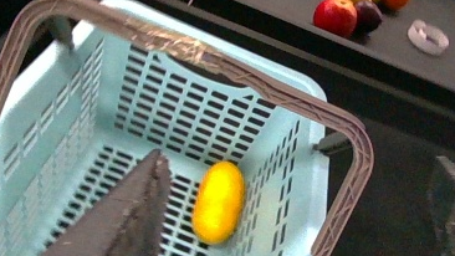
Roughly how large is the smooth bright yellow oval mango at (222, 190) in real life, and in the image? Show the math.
True size ≈ 10.6 cm
Edges: (206, 244), (231, 161)
Size in pixels = √((231 - 206)² + (244 - 161)²) = 87 px
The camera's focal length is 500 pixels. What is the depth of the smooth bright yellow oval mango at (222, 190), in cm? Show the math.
Distance = focal length · true size / size in pixels = 500 · 10.6 / 87 = 60.9 cm
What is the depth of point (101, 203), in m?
0.082
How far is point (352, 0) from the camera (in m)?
1.266
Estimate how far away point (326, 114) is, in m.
0.373
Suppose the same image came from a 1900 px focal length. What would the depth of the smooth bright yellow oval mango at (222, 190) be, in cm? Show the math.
Distance = focal length · true size / size in pixels = 1900 · 10.6 / 87 = 231.5 cm
